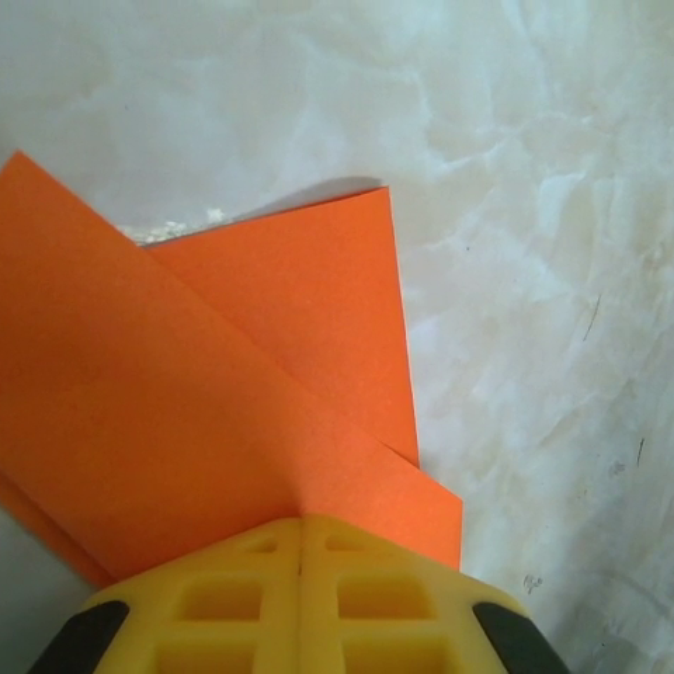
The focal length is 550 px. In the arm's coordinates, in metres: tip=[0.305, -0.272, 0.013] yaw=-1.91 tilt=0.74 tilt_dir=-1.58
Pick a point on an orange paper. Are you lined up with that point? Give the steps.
Orange paper: pixel (156, 400)
Where the gripper would land if lowered straight down: (297, 541)
Offset right in the picture ≈ -0.025 m
Offset up in the picture ≈ 0.032 m
Picture right, in the arm's axes = (cos(yaw), sin(yaw)) = (cos(-1.91), sin(-1.91)) = (-0.333, -0.943)
Picture up, in the arm's axes = (-sin(yaw), cos(yaw)) = (0.943, -0.333)
Move = offset right × picture right + offset up × picture up = -0.025 × (-0.333, -0.943) + 0.032 × (0.943, -0.333) = (0.039, 0.013) m
New position = tip + move = (0.305, -0.272) + (0.039, 0.013) = (0.344, -0.259) m
Distance to move = √(0.039² + 0.013²) = 0.041 m
Lined up (within 0.02 m)? 0.041 ≥ 0.02, so no
